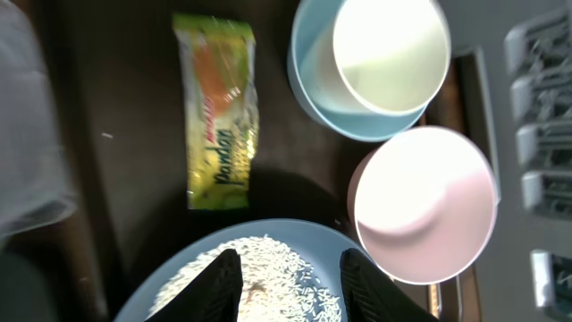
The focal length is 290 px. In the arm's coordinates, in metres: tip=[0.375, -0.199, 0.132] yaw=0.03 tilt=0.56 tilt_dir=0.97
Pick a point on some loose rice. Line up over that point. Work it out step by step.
Loose rice: pixel (267, 267)
Going straight down, the gripper lands at: (226, 204)
Error right in the image ≈ 0.032 m
Error up in the image ≈ -0.052 m
Image right, in the arm's axes = (cos(yaw), sin(yaw)) = (cos(0.03), sin(0.03)) = (1.000, 0.030)
Image up, in the arm's axes = (-sin(yaw), cos(yaw)) = (-0.030, 1.000)
Move = error right × image right + error up × image up = 0.032 × (1.000, 0.030) + (-0.052) × (-0.030, 1.000) = (0.034, -0.051) m
Target = tip + move = (0.375, -0.199) + (0.034, -0.051) = (0.409, -0.250) m
Distance to move = √(0.034² + (-0.051)²) = 0.061 m
Already lined up (within 0.02 m)? 0.061 ≥ 0.02, so no
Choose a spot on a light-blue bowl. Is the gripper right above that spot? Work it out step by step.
Light-blue bowl: pixel (315, 27)
Going straight down, the gripper lands at: (226, 204)
Error right in the image ≈ 0.053 m
Error up in the image ≈ 0.124 m
Image right, in the arm's axes = (cos(yaw), sin(yaw)) = (cos(0.03), sin(0.03)) = (1.000, 0.030)
Image up, in the arm's axes = (-sin(yaw), cos(yaw)) = (-0.030, 1.000)
Move = error right × image right + error up × image up = 0.053 × (1.000, 0.030) + 0.124 × (-0.030, 1.000) = (0.049, 0.126) m
Target = tip + move = (0.375, -0.199) + (0.049, 0.126) = (0.424, -0.073) m
Distance to move = √(0.049² + 0.126²) = 0.135 m
Lined up (within 0.02 m)? 0.135 ≥ 0.02, so no
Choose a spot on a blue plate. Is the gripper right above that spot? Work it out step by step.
Blue plate: pixel (160, 277)
Going straight down, the gripper lands at: (226, 204)
Error right in the image ≈ -0.045 m
Error up in the image ≈ -0.046 m
Image right, in the arm's axes = (cos(yaw), sin(yaw)) = (cos(0.03), sin(0.03)) = (1.000, 0.030)
Image up, in the arm's axes = (-sin(yaw), cos(yaw)) = (-0.030, 1.000)
Move = error right × image right + error up × image up = -0.045 × (1.000, 0.030) + (-0.046) × (-0.030, 1.000) = (-0.044, -0.047) m
Target = tip + move = (0.375, -0.199) + (-0.044, -0.047) = (0.331, -0.246) m
Distance to move = √((-0.044)² + (-0.047)²) = 0.064 m
Lined up (within 0.02 m)? 0.064 ≥ 0.02, so no
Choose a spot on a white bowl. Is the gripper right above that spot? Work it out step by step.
White bowl: pixel (424, 206)
Going straight down, the gripper lands at: (226, 204)
Error right in the image ≈ 0.182 m
Error up in the image ≈ -0.008 m
Image right, in the arm's axes = (cos(yaw), sin(yaw)) = (cos(0.03), sin(0.03)) = (1.000, 0.030)
Image up, in the arm's axes = (-sin(yaw), cos(yaw)) = (-0.030, 1.000)
Move = error right × image right + error up × image up = 0.182 × (1.000, 0.030) + (-0.008) × (-0.030, 1.000) = (0.182, -0.003) m
Target = tip + move = (0.375, -0.199) + (0.182, -0.003) = (0.557, -0.202) m
Distance to move = √(0.182² + (-0.003)²) = 0.182 m
Lined up (within 0.02 m)? 0.182 ≥ 0.02, so no
